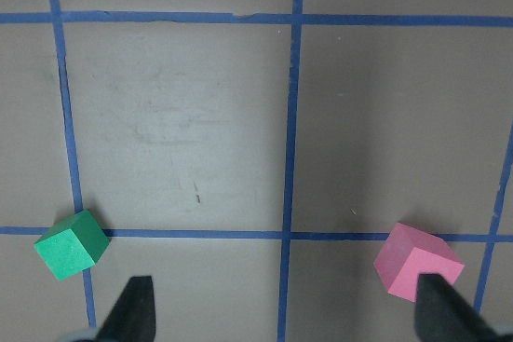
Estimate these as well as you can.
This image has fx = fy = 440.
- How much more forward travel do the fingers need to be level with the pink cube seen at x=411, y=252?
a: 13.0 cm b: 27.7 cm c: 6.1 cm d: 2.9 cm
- b: 27.7 cm
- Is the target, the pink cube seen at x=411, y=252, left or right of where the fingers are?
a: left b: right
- b: right
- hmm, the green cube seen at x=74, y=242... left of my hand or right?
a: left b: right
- a: left
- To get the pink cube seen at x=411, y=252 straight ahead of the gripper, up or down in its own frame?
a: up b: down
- b: down
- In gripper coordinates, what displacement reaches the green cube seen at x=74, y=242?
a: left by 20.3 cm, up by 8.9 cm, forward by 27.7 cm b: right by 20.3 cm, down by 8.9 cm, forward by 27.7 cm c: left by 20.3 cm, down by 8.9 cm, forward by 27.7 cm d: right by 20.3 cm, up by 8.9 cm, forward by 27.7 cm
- c: left by 20.3 cm, down by 8.9 cm, forward by 27.7 cm
